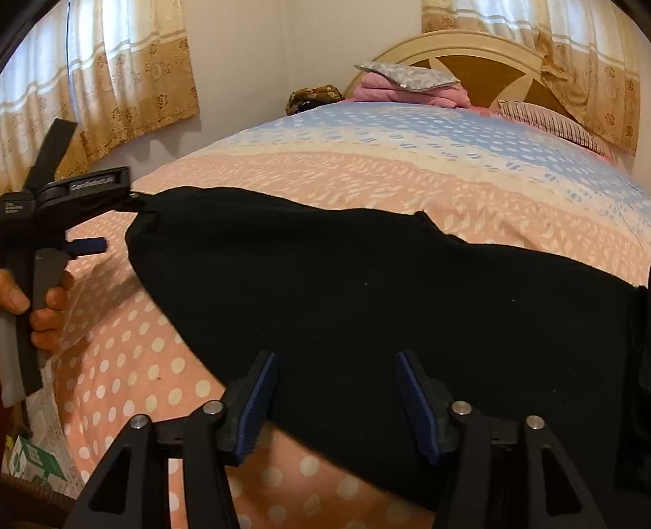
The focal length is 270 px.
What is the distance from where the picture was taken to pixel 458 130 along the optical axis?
562mm

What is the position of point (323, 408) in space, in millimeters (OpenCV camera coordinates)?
(-1, 63, 105)

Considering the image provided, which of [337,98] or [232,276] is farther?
[337,98]

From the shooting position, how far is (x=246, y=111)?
5.197 ft

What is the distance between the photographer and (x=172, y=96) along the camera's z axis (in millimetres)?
1073

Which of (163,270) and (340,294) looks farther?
(163,270)

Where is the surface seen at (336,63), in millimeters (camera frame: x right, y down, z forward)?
(65, -1470, 1533)

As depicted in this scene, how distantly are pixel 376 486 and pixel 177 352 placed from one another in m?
0.13

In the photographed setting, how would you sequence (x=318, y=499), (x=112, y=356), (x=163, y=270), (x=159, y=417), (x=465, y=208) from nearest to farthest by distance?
1. (x=318, y=499)
2. (x=159, y=417)
3. (x=112, y=356)
4. (x=163, y=270)
5. (x=465, y=208)

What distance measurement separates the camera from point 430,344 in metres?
0.11

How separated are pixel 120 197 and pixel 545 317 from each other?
0.980 feet

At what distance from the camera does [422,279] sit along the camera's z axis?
0.459 ft

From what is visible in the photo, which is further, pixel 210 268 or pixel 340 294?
pixel 210 268

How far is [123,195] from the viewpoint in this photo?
162 mm

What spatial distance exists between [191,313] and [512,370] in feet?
0.60

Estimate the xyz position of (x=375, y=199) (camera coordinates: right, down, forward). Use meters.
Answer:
(0.050, -0.065, 0.257)

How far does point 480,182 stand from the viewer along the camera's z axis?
11.07 inches

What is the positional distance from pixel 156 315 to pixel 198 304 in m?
0.04

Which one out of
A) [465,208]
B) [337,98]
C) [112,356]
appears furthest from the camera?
[337,98]

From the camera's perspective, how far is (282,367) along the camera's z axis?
12.1 centimetres

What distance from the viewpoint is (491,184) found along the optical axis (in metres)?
0.28

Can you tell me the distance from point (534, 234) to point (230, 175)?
1.290 feet

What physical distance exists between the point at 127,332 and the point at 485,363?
0.739 ft
